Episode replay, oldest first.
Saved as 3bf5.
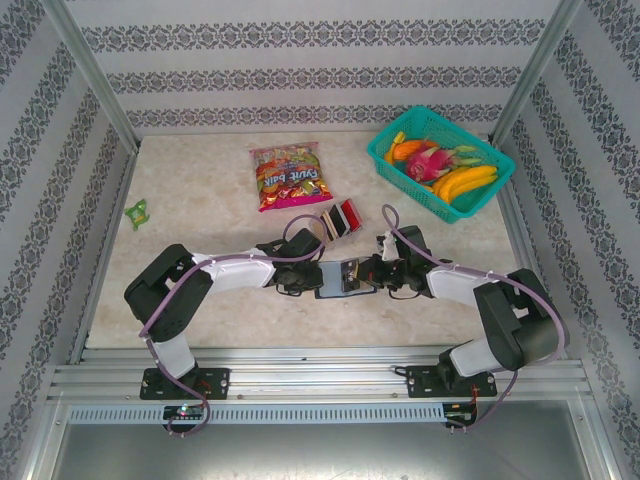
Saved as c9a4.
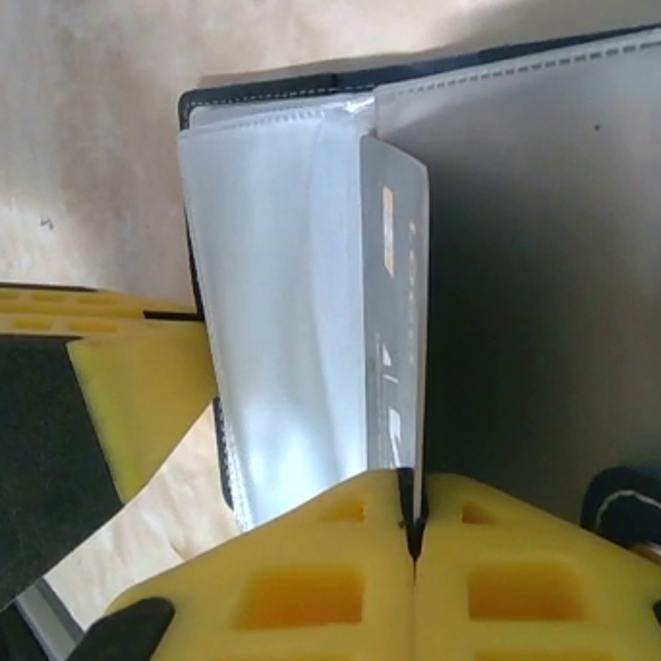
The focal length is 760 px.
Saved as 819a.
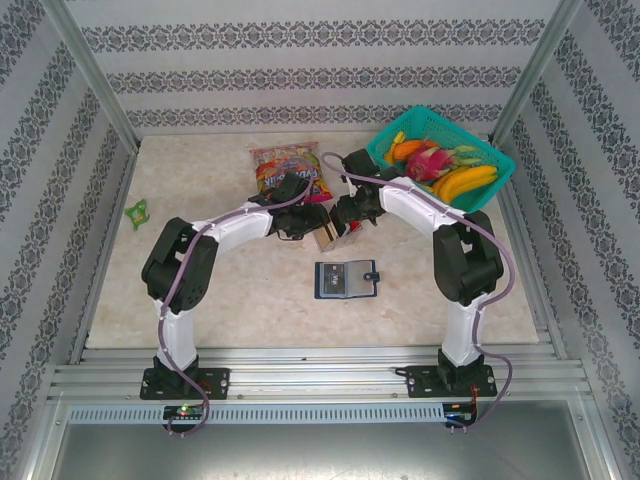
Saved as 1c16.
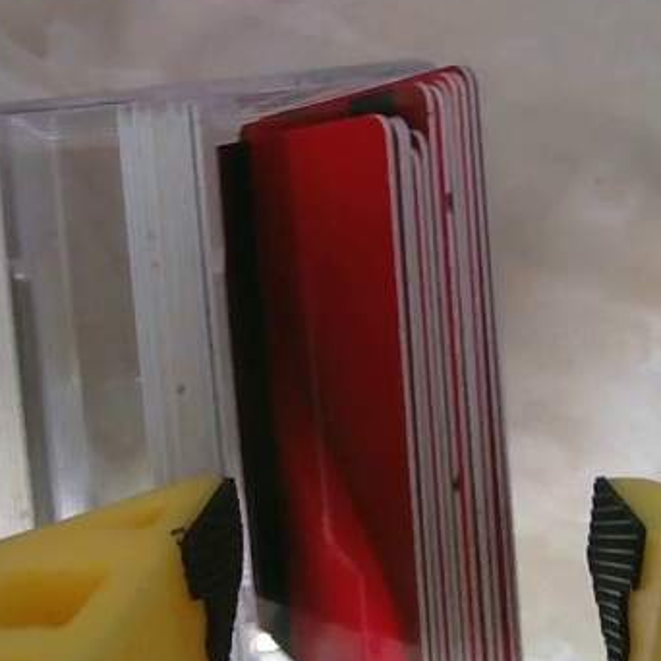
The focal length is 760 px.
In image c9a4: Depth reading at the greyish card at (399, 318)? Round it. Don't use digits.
Ten centimetres.
